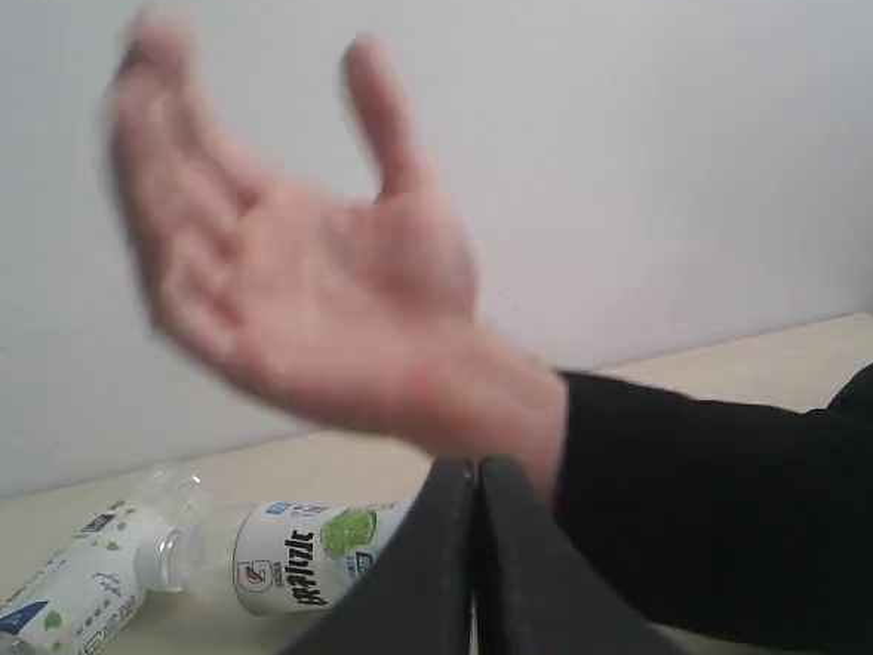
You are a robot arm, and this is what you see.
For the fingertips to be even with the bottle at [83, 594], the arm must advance 22.3cm.
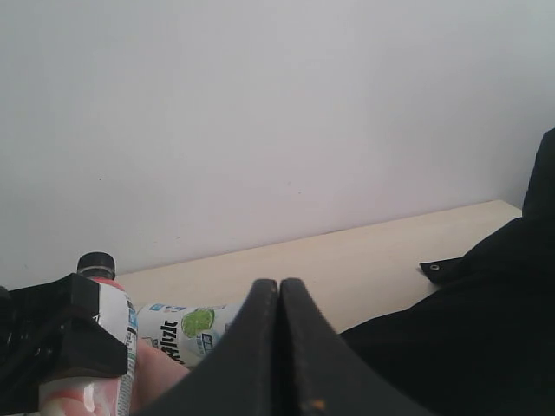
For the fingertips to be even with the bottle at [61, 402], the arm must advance 5.4cm.
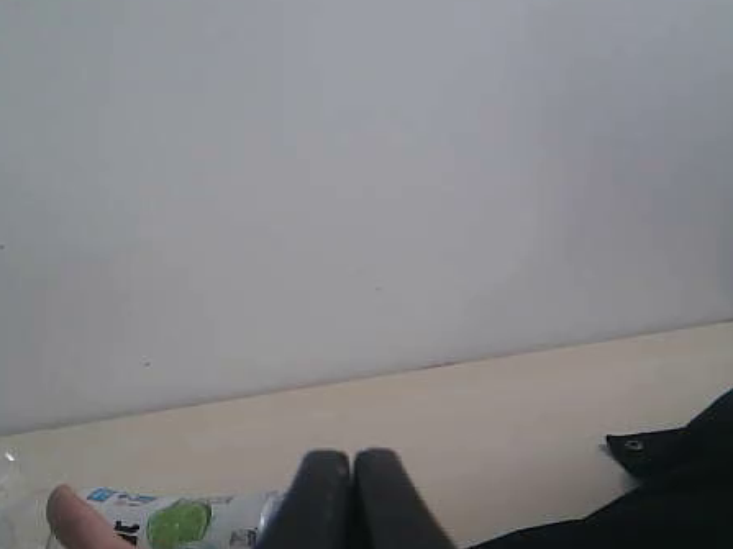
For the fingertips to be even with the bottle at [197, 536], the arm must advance 23.8cm.
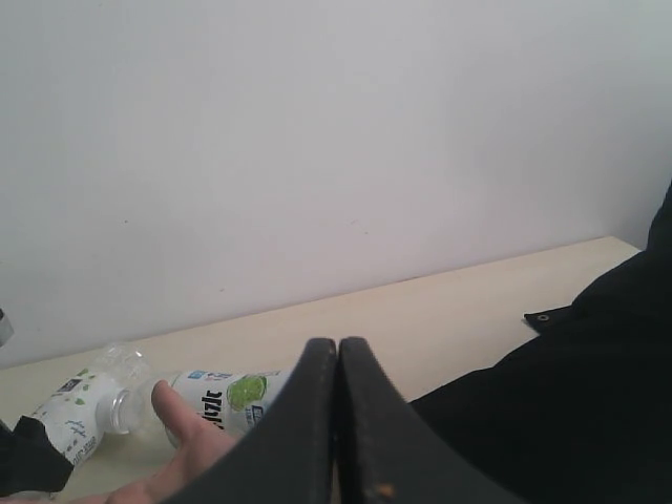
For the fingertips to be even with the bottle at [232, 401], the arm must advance 24.3cm.
